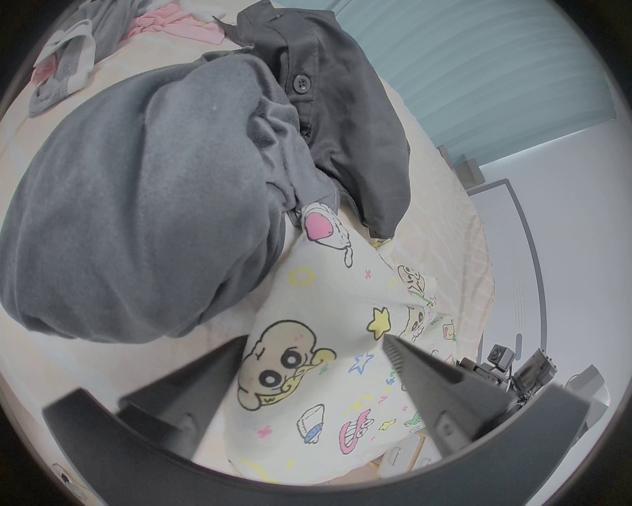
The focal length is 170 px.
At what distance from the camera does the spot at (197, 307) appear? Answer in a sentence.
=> That's 5.7 cm.
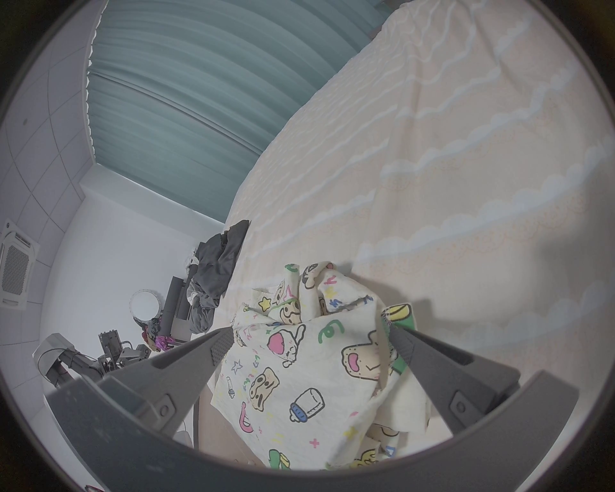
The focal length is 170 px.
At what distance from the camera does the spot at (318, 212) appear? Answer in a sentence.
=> That's 24.4 cm.
